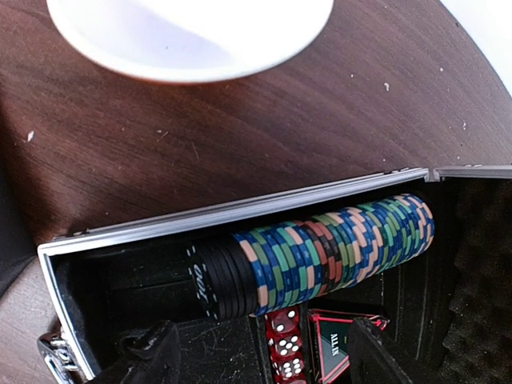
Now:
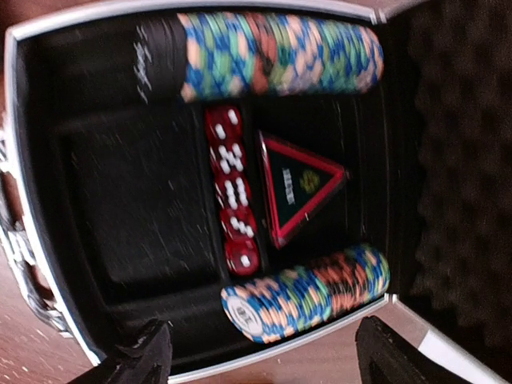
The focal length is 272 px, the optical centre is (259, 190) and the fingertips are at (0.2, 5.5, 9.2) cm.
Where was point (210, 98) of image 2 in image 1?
[273, 310]
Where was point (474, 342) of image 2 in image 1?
out of view
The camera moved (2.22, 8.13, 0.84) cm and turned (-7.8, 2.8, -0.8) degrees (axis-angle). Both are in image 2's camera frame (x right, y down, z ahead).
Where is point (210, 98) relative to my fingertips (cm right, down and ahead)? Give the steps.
Same point in image 1: (273, 310)
Lens distortion: too large to triangulate
Depth: about 12.0 cm
Right of the camera: about -2.3 cm
Down from the camera: about -4.3 cm
From the fingertips = (right, down, depth) - fingertips = (-2.3, -4.3, 12.0) - (0.2, 5.5, 9.2) = (-2.5, -9.8, 2.8) cm
Would closing now pinch that exact spot? no
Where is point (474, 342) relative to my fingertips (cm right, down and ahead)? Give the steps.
Same point in image 1: out of view, so can't triangulate
Depth: about 10.8 cm
Right of the camera: about 12.7 cm
Down from the camera: about 9.0 cm
From the fingertips = (right, down, depth) - fingertips = (12.7, 9.0, 10.8) - (0.2, 5.5, 9.2) = (12.5, 3.5, 1.6) cm
Would closing now pinch that exact spot? no
